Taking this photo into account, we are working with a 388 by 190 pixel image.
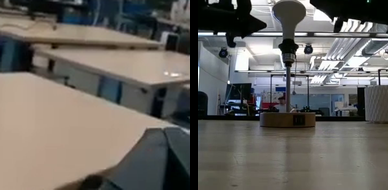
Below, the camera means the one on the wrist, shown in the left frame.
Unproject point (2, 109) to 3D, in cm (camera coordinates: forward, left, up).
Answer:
(115.4, 24.7, -3.7)

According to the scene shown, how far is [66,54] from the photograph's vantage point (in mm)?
2530

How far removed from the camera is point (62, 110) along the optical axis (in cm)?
123.4

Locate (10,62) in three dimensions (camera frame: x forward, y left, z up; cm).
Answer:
(267.9, 52.1, 20.6)

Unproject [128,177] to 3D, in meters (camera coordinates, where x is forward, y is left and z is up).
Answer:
(0.076, -0.006, -0.015)

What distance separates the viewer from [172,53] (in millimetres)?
3405

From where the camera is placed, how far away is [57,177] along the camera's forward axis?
2.625 ft

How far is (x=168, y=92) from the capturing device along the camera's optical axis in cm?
229.2

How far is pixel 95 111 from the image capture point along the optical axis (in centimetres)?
127.7

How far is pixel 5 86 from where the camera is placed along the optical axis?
54.70 inches

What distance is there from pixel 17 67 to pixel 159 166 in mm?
2670

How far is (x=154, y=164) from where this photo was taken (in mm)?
82

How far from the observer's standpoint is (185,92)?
7.701 ft
